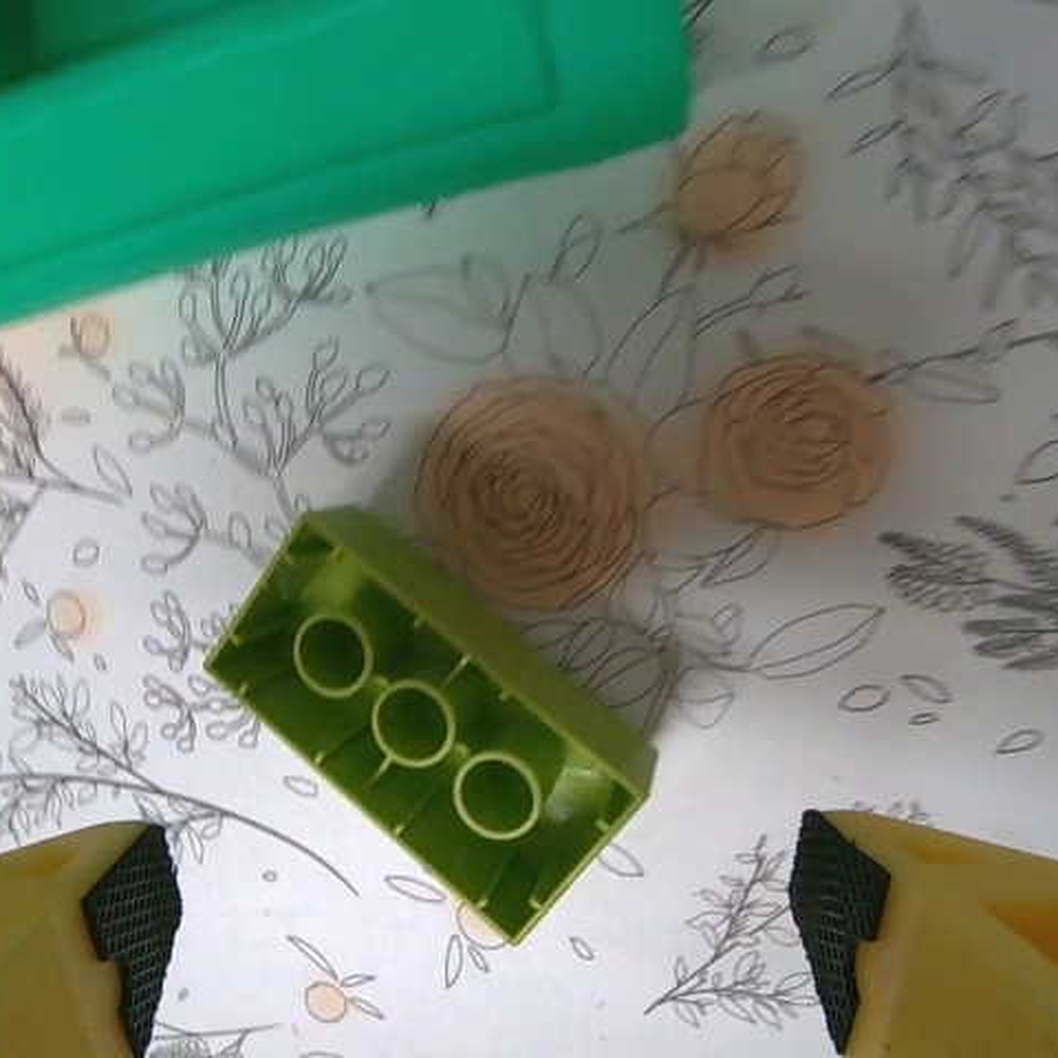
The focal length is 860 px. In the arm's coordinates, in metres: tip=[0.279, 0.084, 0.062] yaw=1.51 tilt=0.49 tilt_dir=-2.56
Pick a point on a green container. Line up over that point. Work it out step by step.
Green container: at (247, 109)
Going straight down, the gripper lands at: (550, 761)
Offset right in the picture ~ -0.031 m
Offset up in the picture ~ 0.087 m
Picture right, in the arm's axes = (cos(yaw), sin(yaw)) = (cos(1.51), sin(1.51)) = (0.061, 0.998)
Picture up, in the arm's axes = (-sin(yaw), cos(yaw)) = (-0.998, 0.061)
Move = offset right * picture right + offset up * picture up = -0.031 * (0.061, 0.998) + 0.087 * (-0.998, 0.061) = (-0.089, -0.026) m
New position = tip + move = (0.279, 0.084) + (-0.089, -0.026) = (0.190, 0.058) m
Distance to move = sqrt((-0.089)**2 + (-0.026)**2) = 0.093 m
Lined up to begin with (within 0.02 m)? 0.093 >= 0.02, so no
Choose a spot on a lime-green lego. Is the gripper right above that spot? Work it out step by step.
Lime-green lego: at (428, 757)
Going straight down, the gripper lands at: (550, 761)
Offset right in the picture ~ -0.018 m
Offset up in the picture ~ 0.000 m
Picture right, in the arm's axes = (cos(yaw), sin(yaw)) = (cos(1.51), sin(1.51)) = (0.061, 0.998)
Picture up, in the arm's axes = (-sin(yaw), cos(yaw)) = (-0.998, 0.061)
Move = offset right * picture right + offset up * picture up = -0.018 * (0.061, 0.998) + 0.000 * (-0.998, 0.061) = (-0.001, -0.018) m
New position = tip + move = (0.279, 0.084) + (-0.001, -0.018) = (0.278, 0.066) m
Distance to move = sqrt((-0.001)**2 + (-0.018)**2) = 0.018 m
Lined up (within 0.02 m)? 0.018 < 0.02, so yes
